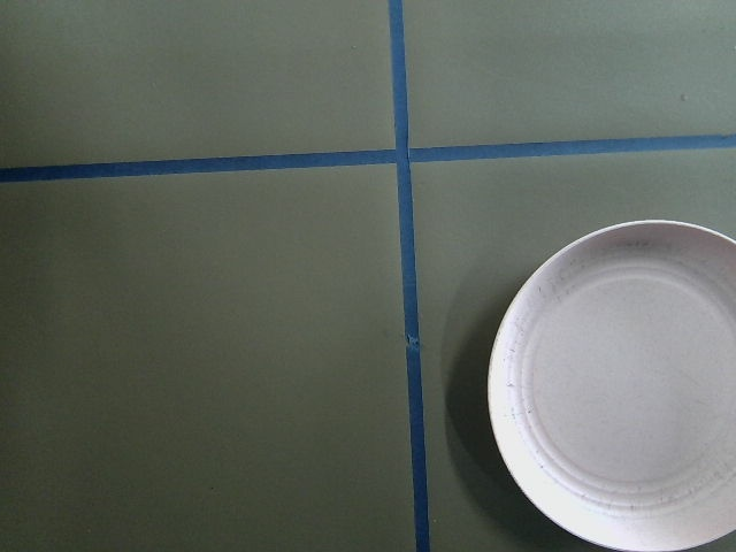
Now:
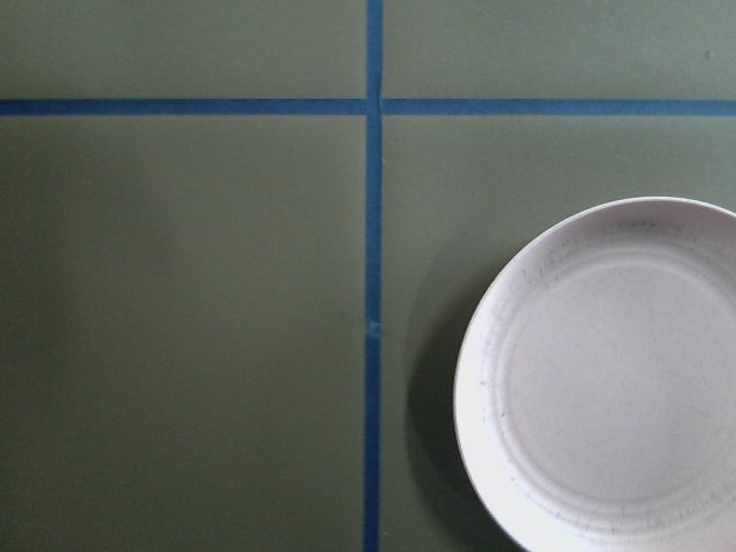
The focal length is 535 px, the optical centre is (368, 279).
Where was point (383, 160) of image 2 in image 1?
[414, 200]
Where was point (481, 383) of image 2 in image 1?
[509, 385]
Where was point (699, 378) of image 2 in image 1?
[696, 372]
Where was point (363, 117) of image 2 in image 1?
[395, 165]
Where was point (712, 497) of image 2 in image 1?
[715, 475]
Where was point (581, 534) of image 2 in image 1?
[603, 513]
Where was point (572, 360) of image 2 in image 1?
[585, 362]
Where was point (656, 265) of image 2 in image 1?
[651, 276]
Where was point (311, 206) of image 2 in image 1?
[355, 242]
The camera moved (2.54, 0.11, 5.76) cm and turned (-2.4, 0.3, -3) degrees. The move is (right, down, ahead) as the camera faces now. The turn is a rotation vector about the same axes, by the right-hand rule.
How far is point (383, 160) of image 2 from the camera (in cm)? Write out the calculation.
Match in image 1: (414, 200)
Lens distortion: small
Without the rotation = (414, 200) rotated by (2.4, -0.3, 3) degrees = (416, 179)
Disparity in x = 416 - 383 = 33 px
Pixels from centre = 416 - 368 = 48 px
Depth = (focal length × move right - pixels from centre × move ahead) / disparity = (535 × 2.54 - 48 × 5.76) / 33 = (1358.9 - 276.48) / 33 = 1082.42 / 33 = 32.8 cm
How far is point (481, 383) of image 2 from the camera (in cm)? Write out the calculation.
Match in image 1: (509, 385)
Lens distortion: small
Without the rotation = (509, 385) rotated by (2.4, -0.3, 3) degrees = (500, 369)
Disparity in x = 500 - 481 = 19 px
Pixels from centre = 500 - 368 = 132 px
Depth = (focal length × move right - pixels from centre × move ahead) / disparity = (535 × 2.54 - 132 × 5.76) / 19 = (1358.9 - 760.32) / 19 = 598.58 / 19 = 31.5 cm
